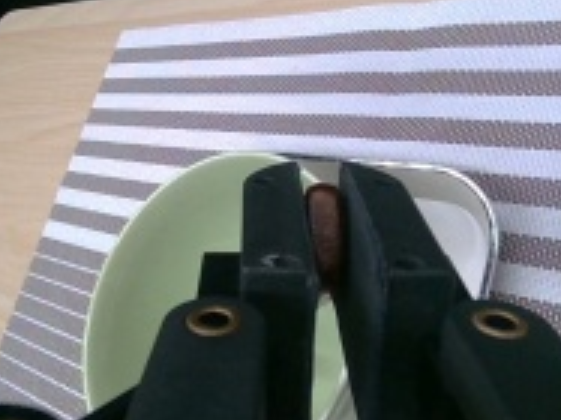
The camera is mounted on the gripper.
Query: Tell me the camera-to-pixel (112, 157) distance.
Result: Approximately 40.3 cm.
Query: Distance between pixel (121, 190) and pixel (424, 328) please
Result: Approximately 33.0 cm.
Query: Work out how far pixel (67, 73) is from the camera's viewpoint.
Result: Approximately 47.0 cm.
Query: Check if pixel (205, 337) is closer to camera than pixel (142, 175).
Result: Yes.
